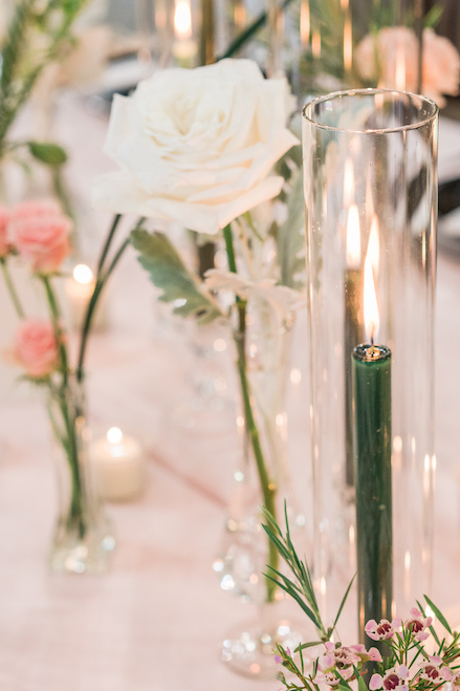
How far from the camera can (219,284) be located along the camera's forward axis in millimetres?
751

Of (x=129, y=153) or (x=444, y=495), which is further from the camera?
(x=444, y=495)

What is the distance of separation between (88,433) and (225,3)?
488mm

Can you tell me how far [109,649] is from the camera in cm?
90

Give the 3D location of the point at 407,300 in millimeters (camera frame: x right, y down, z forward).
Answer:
(96, -24, 642)

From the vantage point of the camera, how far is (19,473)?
44.9 inches

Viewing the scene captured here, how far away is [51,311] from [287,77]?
272 millimetres

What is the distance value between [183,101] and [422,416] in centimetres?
24

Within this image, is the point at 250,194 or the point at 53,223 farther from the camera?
the point at 53,223

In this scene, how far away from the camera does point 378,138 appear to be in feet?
1.94

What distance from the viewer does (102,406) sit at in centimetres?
124

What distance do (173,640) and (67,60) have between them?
81cm

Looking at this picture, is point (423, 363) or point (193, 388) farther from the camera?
point (193, 388)

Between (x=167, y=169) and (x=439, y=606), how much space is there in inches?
16.2

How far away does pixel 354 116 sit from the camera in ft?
2.32

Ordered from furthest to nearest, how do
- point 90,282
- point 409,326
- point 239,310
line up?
point 90,282 → point 239,310 → point 409,326

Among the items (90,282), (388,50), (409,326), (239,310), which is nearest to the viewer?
(409,326)

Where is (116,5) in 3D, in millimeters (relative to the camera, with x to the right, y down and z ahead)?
(-471, -1413, 4965)

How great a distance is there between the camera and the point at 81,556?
991 mm

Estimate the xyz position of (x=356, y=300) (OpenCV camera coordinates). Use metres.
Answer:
(0.07, -0.02, 0.62)

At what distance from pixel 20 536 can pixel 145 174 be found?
0.46 meters

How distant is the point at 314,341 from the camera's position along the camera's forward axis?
667 mm

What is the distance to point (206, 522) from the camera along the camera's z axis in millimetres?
1050
